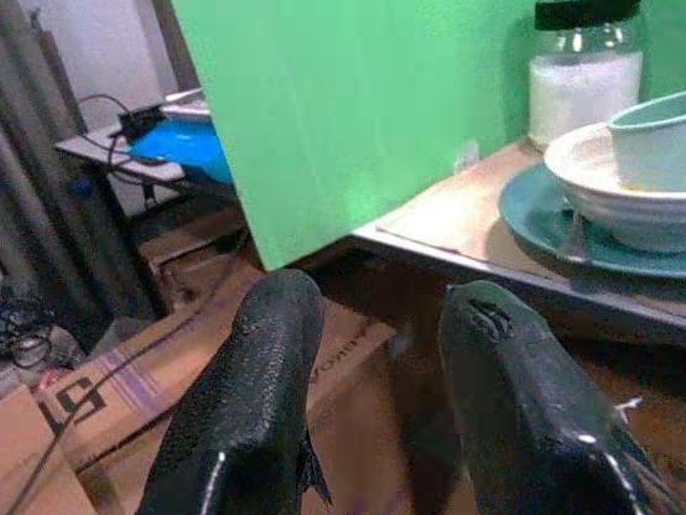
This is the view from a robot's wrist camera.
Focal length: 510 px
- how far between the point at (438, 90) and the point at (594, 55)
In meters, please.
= 0.157
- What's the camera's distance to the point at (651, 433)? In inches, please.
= 20.2
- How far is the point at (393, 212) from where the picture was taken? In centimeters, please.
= 51.2
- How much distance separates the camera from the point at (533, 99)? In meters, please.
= 0.556
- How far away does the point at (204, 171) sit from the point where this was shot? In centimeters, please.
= 58.0
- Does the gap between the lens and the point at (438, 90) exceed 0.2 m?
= yes
